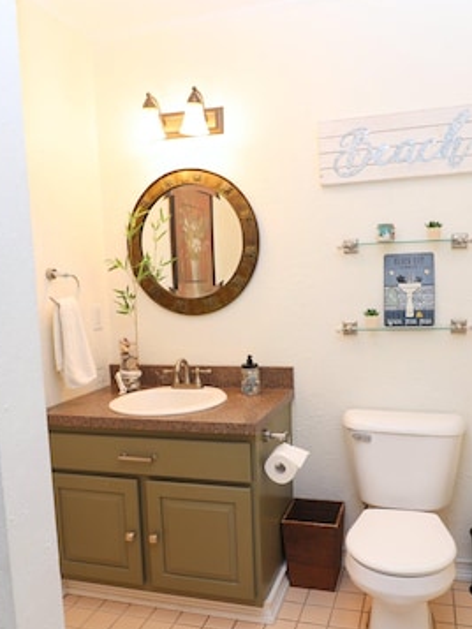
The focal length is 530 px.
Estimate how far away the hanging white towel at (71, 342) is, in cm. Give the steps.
Endpoints: (56, 297), (81, 388)
True size ≈ 40.3 cm
Size in the image = √((81 − 56)² + (388 − 297)²) = 94 px
Distance from the camera = focal length × true size / size in the image = 530 × 40.3 / 94 = 227.2 cm
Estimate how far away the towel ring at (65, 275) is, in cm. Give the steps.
Endpoints: (44, 274), (81, 283)
True size ≈ 16.3 cm
Size in the image = √((81 − 44)² + (283 − 274)²) = 38 px
Distance from the camera = focal length × true size / size in the image = 530 × 16.3 / 38 = 227.3 cm
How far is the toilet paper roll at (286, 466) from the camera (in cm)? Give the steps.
Endpoints: (297, 446), (271, 481)
True size ≈ 17.4 cm
Size in the image = √((297 − 271)² + (481 − 446)²) = 44 px
Distance from the camera = focal length × true size / size in the image = 530 × 17.4 / 44 = 209.6 cm
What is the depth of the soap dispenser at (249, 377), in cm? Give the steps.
Endpoints: (249, 354), (250, 395)
True size ≈ 18.5 cm
Size in the image = √((250 − 249)² + (395 − 354)²) = 41 px
Distance from the camera = focal length × true size / size in the image = 530 × 18.5 / 41 = 239.1 cm
